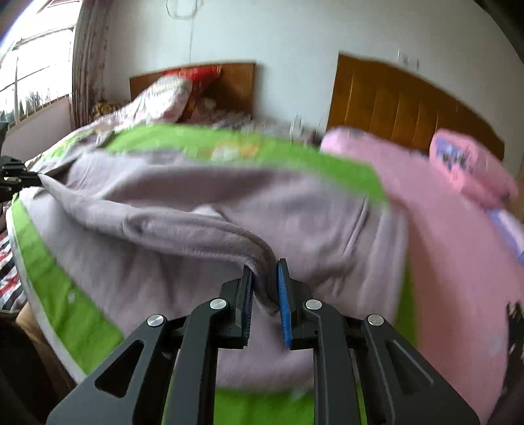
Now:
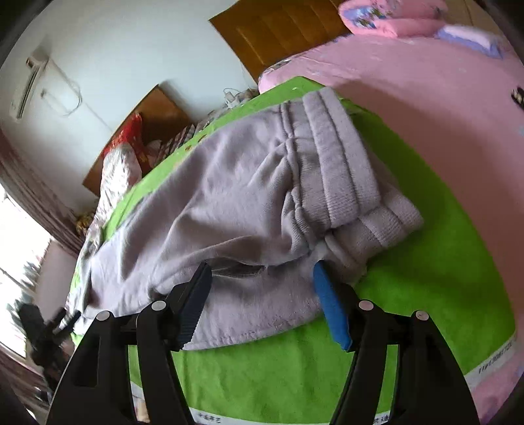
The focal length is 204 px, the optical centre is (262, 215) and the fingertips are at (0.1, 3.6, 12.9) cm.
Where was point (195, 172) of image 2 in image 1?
[250, 184]
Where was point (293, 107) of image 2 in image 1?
[372, 215]
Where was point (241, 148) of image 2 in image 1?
[309, 206]
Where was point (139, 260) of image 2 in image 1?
[131, 202]
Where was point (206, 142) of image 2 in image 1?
[284, 172]
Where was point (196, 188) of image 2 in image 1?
[241, 198]
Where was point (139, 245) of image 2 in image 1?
[139, 190]
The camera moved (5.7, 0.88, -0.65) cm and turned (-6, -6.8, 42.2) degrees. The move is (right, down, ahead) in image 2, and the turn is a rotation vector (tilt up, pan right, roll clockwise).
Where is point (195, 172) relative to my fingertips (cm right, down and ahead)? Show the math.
Match in image 1: (250, 184)
Lens distortion: too large to triangulate
Depth ≈ 22.0 cm
Right of the camera ≈ -7.7 cm
Down from the camera ≈ -4.9 cm
Offset = (right, down, depth) - fingertips = (-7.7, -4.9, 22.0) - (0.1, 3.6, 12.9) = (-7.8, -8.5, 9.1) cm
Would the fingertips close on that exact spot? no
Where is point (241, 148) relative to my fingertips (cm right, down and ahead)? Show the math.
Match in image 1: (309, 206)
Lens distortion: small
Corrected for the turn = (309, 206) rotated by (6, 6.8, -42.2) degrees = (307, 146)
Parallax in x = 307 - 241 = 66 px
Pixels from centre = 307 - 262 = 45 px
Depth = (focal length * move right - pixels from centre * move ahead) / parallax = (204 * 5.7 - 45 * (-0.65)) / 66 = (1162.8 - (-29.25)) / 66 = 1192.05 / 66 = 18.1 cm
Right of the camera ≈ -1.9 cm
Down from the camera ≈ -6.2 cm
Offset = (right, down, depth) - fingertips = (-1.9, -6.2, 18.1) - (0.1, 3.6, 12.9) = (-2.0, -9.8, 5.2) cm
Would the fingertips close on that exact spot? no
